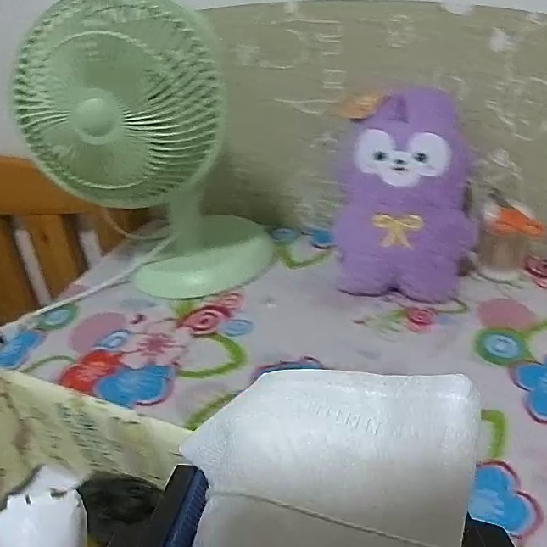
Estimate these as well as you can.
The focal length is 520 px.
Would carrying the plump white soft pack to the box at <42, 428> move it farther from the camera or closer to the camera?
Farther
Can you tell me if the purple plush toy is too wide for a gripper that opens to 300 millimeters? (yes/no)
No
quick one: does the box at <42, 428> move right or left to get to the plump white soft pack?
Right
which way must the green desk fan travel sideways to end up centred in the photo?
Right
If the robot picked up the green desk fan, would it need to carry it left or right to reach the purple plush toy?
Right
